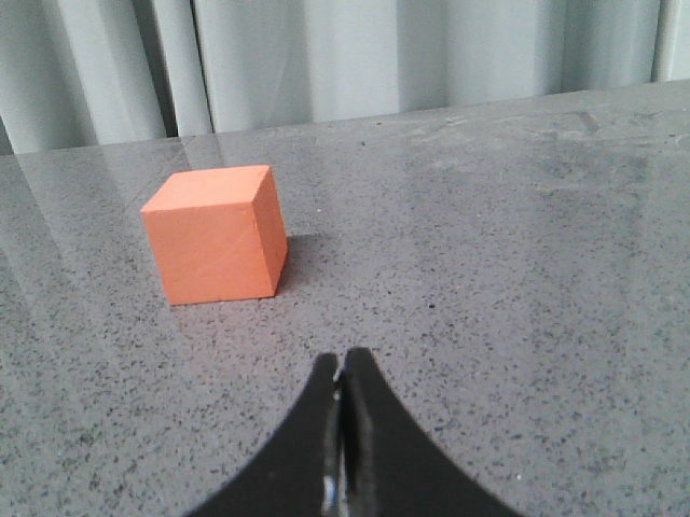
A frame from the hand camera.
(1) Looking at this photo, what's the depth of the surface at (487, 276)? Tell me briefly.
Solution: Looking through the camera, the surface at (487, 276) is about 29.7 centimeters away.
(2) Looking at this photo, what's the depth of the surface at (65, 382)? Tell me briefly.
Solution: Looking through the camera, the surface at (65, 382) is about 25.5 centimeters away.
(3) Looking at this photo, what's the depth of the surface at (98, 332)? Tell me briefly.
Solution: Looking through the camera, the surface at (98, 332) is about 29.1 centimeters away.
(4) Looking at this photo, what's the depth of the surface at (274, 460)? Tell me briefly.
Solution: Looking through the camera, the surface at (274, 460) is about 7.4 centimeters away.
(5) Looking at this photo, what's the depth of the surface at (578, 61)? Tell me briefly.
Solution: Looking through the camera, the surface at (578, 61) is about 64.4 centimeters away.
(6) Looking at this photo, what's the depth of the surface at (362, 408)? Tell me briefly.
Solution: Looking through the camera, the surface at (362, 408) is about 8.8 centimeters away.
